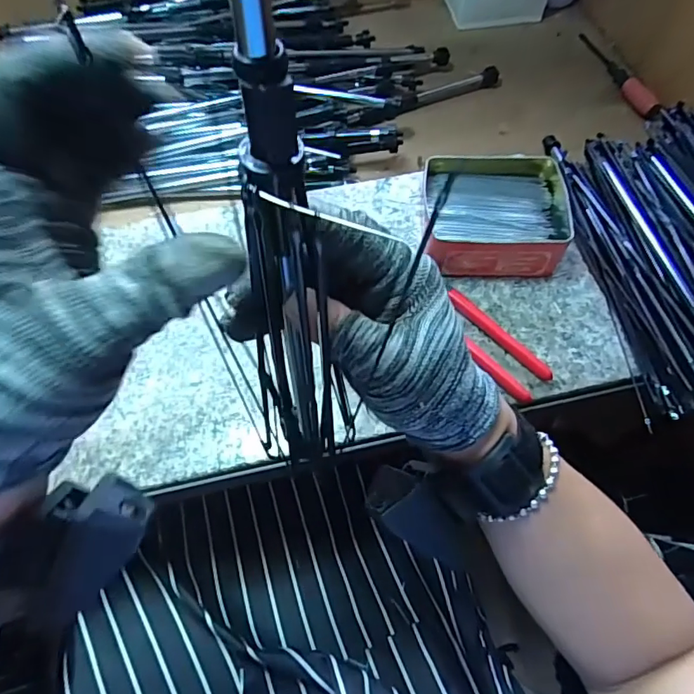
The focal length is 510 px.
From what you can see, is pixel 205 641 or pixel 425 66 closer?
pixel 205 641

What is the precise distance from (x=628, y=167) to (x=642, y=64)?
0.203 m

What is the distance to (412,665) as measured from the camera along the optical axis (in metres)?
0.435

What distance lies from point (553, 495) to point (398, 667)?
0.900 ft

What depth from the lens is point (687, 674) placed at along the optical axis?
26.4cm

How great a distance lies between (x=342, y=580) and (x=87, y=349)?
419 millimetres

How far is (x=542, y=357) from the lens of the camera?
0.423 meters

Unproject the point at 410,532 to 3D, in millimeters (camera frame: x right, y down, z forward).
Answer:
(33, 95, 260)

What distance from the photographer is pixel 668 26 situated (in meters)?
0.568

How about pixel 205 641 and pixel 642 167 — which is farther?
pixel 642 167

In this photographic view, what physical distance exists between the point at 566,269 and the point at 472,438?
283 mm

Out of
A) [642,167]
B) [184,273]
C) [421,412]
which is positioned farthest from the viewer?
[642,167]

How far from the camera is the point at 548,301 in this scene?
44.6 centimetres

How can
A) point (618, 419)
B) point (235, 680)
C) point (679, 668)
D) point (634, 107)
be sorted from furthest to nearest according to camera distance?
point (618, 419), point (634, 107), point (235, 680), point (679, 668)

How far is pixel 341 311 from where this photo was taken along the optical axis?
21.6cm

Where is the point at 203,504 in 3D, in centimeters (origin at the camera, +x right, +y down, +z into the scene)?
(-15.5, 17.0, 54.7)

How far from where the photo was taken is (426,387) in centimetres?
21.5

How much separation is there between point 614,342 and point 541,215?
130 mm

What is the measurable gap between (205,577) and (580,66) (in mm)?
741

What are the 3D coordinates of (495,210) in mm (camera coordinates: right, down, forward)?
(135, -124, 461)

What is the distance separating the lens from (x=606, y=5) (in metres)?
0.653

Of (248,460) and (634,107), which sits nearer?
(248,460)

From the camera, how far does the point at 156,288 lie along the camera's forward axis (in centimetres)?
14.8
